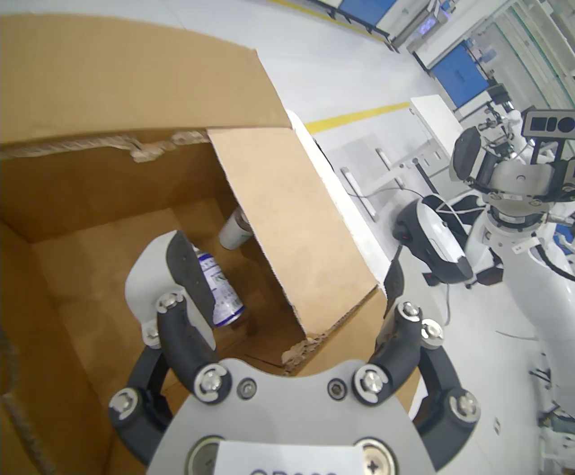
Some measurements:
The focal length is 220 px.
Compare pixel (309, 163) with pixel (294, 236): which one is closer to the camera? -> From the camera's viewpoint, the closer of pixel (309, 163) and pixel (294, 236) is pixel (294, 236).
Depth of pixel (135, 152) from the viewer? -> The distance from the camera to pixel (135, 152) is 18.2 cm.
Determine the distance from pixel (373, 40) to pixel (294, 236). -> distance from pixel (373, 40) to pixel (294, 236) is roughly 532.0 cm
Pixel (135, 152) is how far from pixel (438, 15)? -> Straight-line distance, pixel (438, 15) to pixel (135, 152): 763.9 cm.
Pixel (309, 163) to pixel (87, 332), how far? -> The distance of pixel (309, 163) from pixel (87, 332) is about 32.4 cm.
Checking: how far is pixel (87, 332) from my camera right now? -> From the viewpoint of this photo, pixel (87, 332) is 22.2 cm away.
